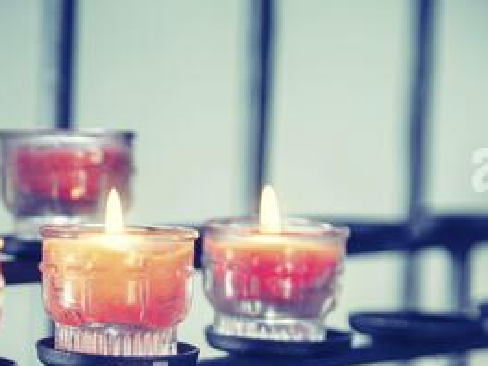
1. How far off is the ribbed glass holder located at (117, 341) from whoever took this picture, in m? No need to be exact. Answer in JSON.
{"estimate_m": 1.01}
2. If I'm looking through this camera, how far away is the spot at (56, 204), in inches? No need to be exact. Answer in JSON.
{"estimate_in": 44}
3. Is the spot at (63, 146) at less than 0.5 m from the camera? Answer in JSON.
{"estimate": false}
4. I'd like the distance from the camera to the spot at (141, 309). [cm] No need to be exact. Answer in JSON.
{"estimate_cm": 101}
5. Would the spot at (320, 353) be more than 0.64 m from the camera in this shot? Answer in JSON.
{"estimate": true}
